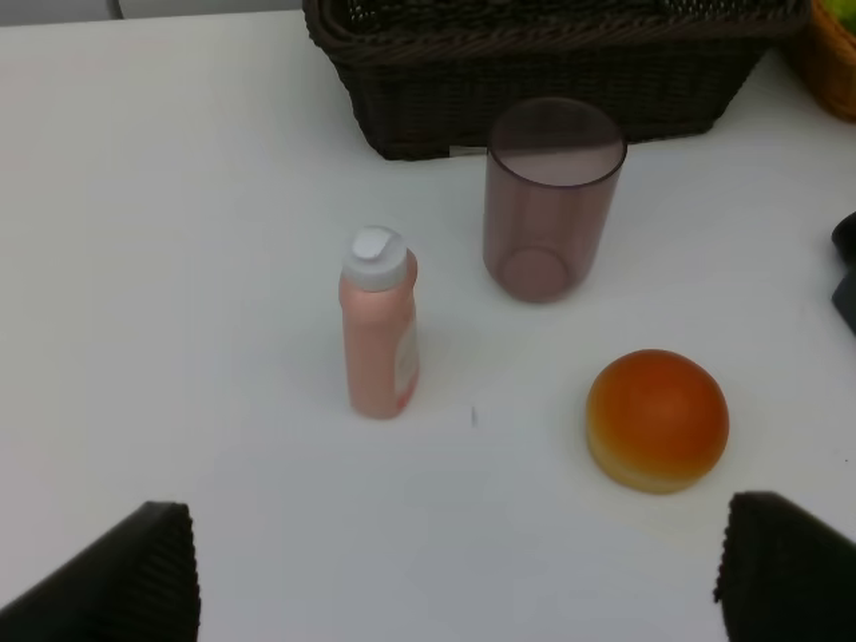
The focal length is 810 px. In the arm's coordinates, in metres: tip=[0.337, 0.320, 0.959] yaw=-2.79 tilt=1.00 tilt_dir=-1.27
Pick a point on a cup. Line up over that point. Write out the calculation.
Cup: pixel (553, 199)
Where the gripper would land: below the picture
Error right in the picture ≈ 0.068 m
Error up in the picture ≈ 0.221 m
Picture right, in the arm's axes = (cos(yaw), sin(yaw)) = (cos(-2.79), sin(-2.79)) = (-0.939, -0.344)
Picture up, in the arm's axes = (-sin(yaw), cos(yaw)) = (0.344, -0.939)
Move = error right * picture right + error up * picture up = 0.068 * (-0.939, -0.344) + 0.221 * (0.344, -0.939) = (0.012, -0.231) m
Target = tip + move = (0.337, 0.320) + (0.012, -0.231) = (0.349, 0.089) m
Length of the move = sqrt(0.012^2 + (-0.231)^2) = 0.231 m
Lined up before moving (within 0.02 m)? 0.231 >= 0.02, so no
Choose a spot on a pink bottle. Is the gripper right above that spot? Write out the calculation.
Pink bottle: pixel (379, 328)
Where the gripper would land: below the picture
Error right in the picture ≈ -0.012 m
Error up in the picture ≈ 0.153 m
Picture right, in the arm's axes = (cos(yaw), sin(yaw)) = (cos(-2.79), sin(-2.79)) = (-0.939, -0.344)
Picture up, in the arm's axes = (-sin(yaw), cos(yaw)) = (0.344, -0.939)
Move = error right * picture right + error up * picture up = -0.012 * (-0.939, -0.344) + 0.153 * (0.344, -0.939) = (0.064, -0.140) m
Target = tip + move = (0.337, 0.320) + (0.064, -0.140) = (0.401, 0.180) m
Length of the move = sqrt(0.064^2 + (-0.140)^2) = 0.154 m
Lined up (within 0.02 m)? 0.154 >= 0.02, so no
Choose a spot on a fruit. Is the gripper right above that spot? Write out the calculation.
Fruit: pixel (658, 420)
Where the gripper would land: below the picture
Error right in the picture ≈ 0.117 m
Error up in the picture ≈ 0.127 m
Picture right, in the arm's axes = (cos(yaw), sin(yaw)) = (cos(-2.79), sin(-2.79)) = (-0.939, -0.344)
Picture up, in the arm's axes = (-sin(yaw), cos(yaw)) = (0.344, -0.939)
Move = error right * picture right + error up * picture up = 0.117 * (-0.939, -0.344) + 0.127 * (0.344, -0.939) = (-0.066, -0.160) m
Target = tip + move = (0.337, 0.320) + (-0.066, -0.160) = (0.271, 0.160) m
Length of the move = sqrt((-0.066)^2 + (-0.160)^2) = 0.173 m
Lined up (within 0.02 m)? 0.173 >= 0.02, so no
